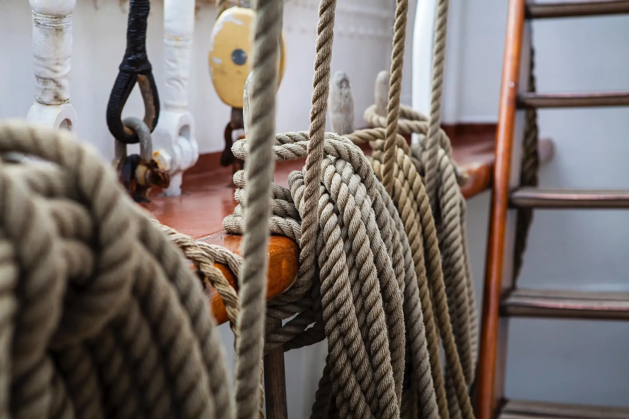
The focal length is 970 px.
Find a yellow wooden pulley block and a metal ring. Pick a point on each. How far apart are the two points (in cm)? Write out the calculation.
Yellow wooden pulley block: at (235, 54), depth ~ 212.2 cm
Metal ring: at (141, 136), depth ~ 196.0 cm
Gap across the image ~ 26.0 cm
Depth gap = 212.2 - 196.0 = 16.2 cm
Straight-line distance = sqrt(gap across the image**2 + depth gap**2) = sqrt(26.0**2 + 16.2**2) = 30.6 cm
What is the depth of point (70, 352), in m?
1.116
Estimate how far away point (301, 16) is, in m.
2.898
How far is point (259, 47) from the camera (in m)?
1.125
